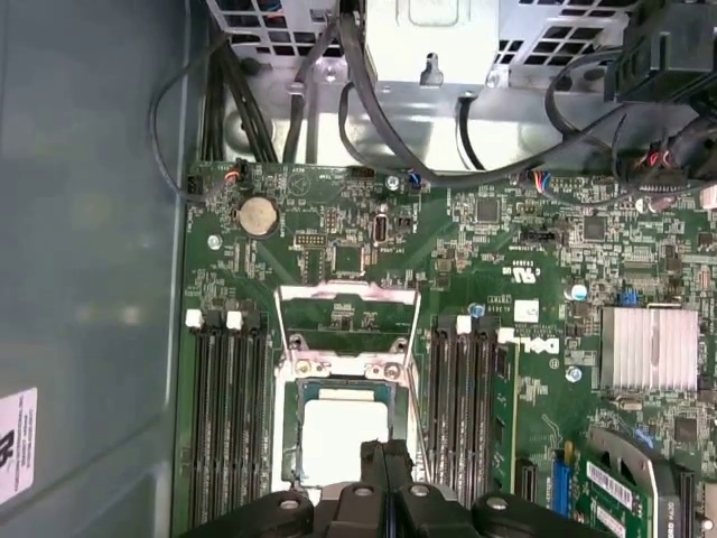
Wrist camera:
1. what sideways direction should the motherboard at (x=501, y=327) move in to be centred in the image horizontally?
left
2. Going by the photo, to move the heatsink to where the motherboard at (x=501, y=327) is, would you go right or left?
left
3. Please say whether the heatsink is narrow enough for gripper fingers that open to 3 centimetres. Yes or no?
no
